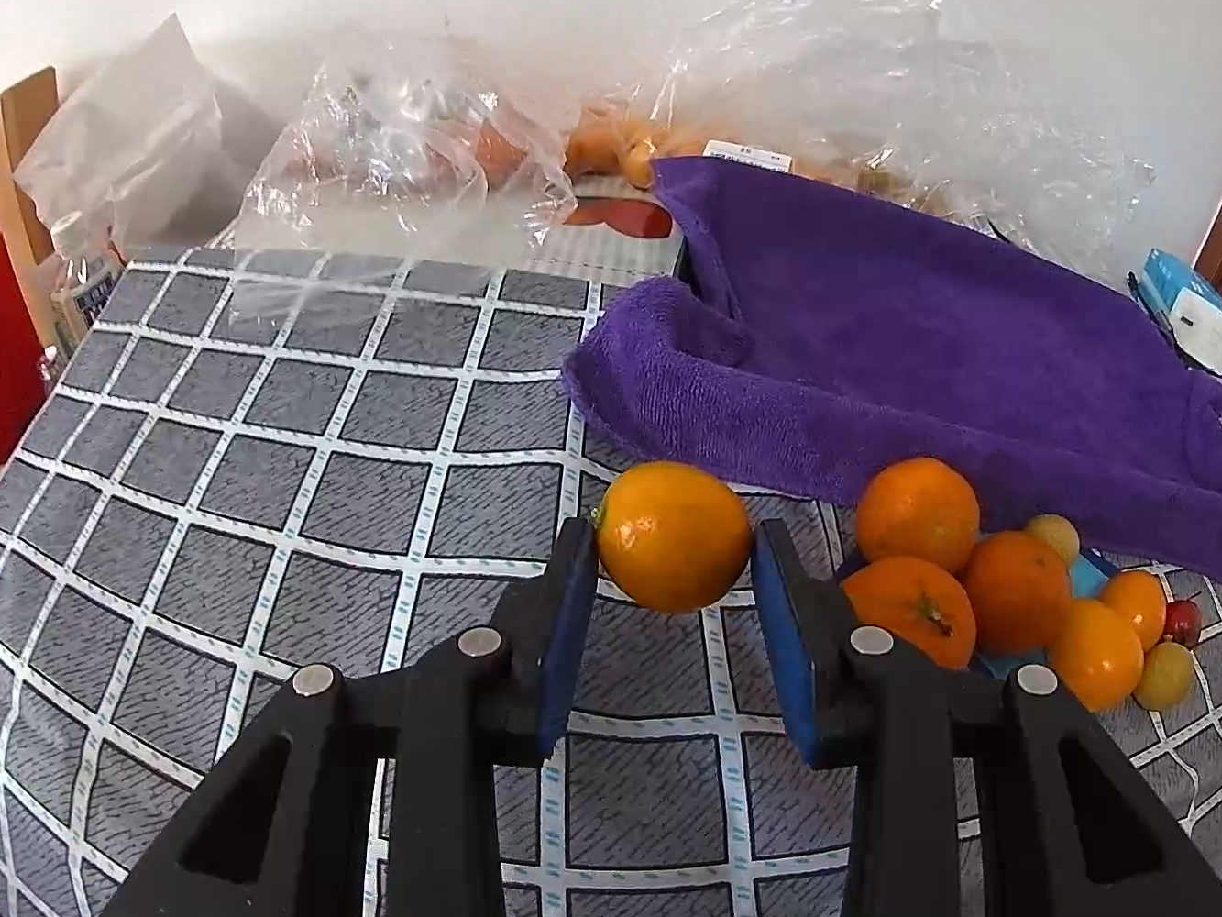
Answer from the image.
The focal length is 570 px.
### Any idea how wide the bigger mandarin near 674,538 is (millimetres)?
Roughly 32 mm

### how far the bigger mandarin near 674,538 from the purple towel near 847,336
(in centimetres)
Roughly 17.4 cm

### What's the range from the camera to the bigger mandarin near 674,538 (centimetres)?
Roughly 10.4 cm

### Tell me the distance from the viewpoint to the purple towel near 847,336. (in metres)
Roughly 0.249 m

